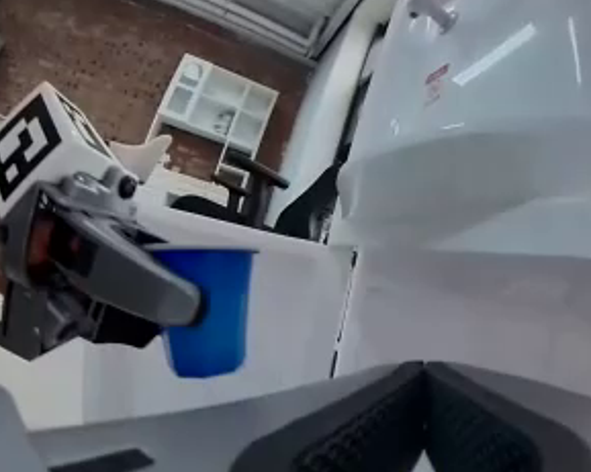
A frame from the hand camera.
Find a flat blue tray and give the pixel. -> There isn't a flat blue tray in this view.
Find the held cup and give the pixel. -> column 211, row 311
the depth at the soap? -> I can't spot any soap.
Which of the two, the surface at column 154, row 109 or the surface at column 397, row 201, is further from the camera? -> Between the surface at column 397, row 201 and the surface at column 154, row 109, the one that lies farther from the camera is the surface at column 154, row 109.
